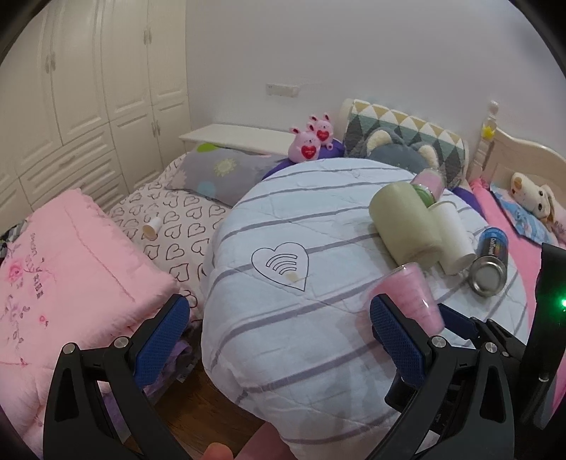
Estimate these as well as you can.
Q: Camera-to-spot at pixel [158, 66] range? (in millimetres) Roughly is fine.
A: 1159
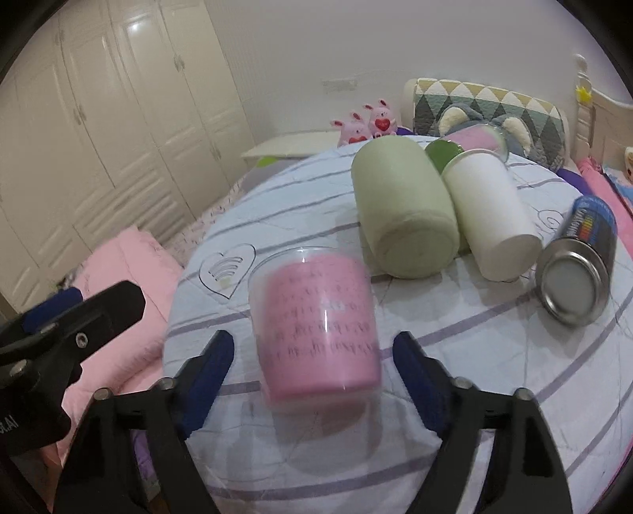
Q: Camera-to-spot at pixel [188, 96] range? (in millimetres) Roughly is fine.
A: 1273
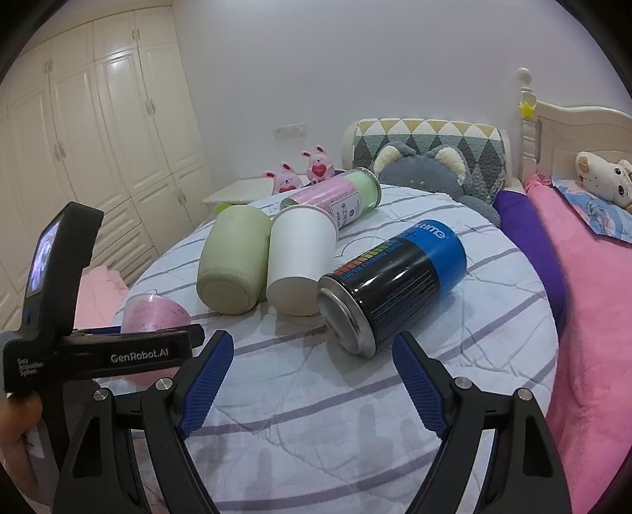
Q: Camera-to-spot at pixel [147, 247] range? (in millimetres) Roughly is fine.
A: 1600
